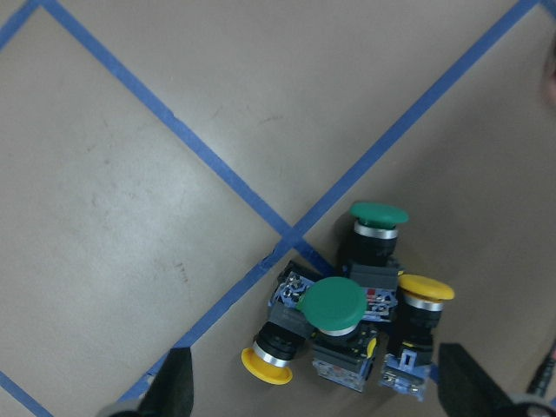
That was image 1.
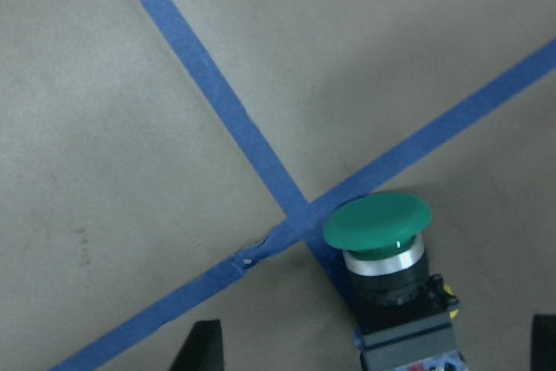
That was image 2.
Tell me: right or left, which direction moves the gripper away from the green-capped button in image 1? left
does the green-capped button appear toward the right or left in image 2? right
